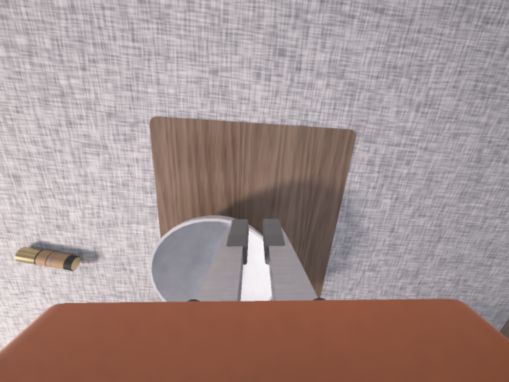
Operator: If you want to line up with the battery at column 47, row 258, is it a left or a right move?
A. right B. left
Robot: B
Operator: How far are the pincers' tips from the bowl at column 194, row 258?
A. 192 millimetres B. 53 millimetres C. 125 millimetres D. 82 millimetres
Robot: A
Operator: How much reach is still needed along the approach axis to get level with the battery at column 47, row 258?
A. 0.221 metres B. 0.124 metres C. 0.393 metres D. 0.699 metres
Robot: B
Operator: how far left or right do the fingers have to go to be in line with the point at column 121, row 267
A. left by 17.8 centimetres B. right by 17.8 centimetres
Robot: A
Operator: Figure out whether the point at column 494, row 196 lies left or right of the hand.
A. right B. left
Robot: A
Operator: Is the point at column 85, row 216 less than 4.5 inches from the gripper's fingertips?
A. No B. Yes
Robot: A
